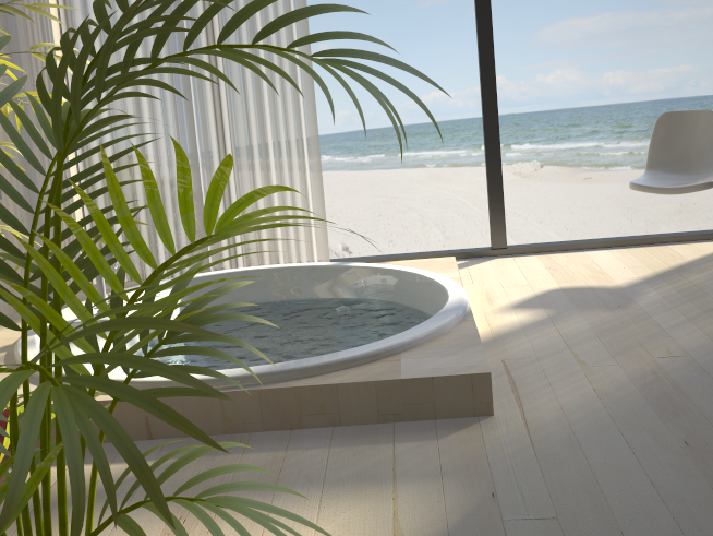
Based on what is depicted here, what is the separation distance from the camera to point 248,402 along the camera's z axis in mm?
2745

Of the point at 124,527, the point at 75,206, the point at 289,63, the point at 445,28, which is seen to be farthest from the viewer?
the point at 445,28

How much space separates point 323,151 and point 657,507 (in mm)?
12989

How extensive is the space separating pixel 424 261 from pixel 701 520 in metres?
2.32

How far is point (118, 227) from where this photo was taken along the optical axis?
4.81 meters

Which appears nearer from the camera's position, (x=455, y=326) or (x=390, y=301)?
(x=455, y=326)

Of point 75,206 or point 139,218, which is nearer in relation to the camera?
point 75,206

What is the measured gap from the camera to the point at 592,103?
573 inches

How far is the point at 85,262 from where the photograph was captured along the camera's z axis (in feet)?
4.15

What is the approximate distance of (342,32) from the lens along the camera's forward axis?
46.2 inches

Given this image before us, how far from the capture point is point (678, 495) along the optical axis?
216cm

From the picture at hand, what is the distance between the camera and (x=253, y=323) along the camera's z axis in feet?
12.7

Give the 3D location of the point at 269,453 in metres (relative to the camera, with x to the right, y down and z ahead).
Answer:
(-0.23, 0.49, 2.60)

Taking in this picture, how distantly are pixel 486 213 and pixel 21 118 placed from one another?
45.9ft

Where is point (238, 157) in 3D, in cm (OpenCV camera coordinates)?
(-57, -54, 467)

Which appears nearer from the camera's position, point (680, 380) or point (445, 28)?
point (680, 380)

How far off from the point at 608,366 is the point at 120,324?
7.66ft

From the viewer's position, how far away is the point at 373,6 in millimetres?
14496

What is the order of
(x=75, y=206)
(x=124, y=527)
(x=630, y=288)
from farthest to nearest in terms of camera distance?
(x=630, y=288), (x=75, y=206), (x=124, y=527)

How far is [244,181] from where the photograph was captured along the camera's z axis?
4716mm

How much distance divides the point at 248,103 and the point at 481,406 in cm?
238

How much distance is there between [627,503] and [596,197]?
1319 centimetres

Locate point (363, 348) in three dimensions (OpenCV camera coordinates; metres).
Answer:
(0.02, 0.24, 2.91)
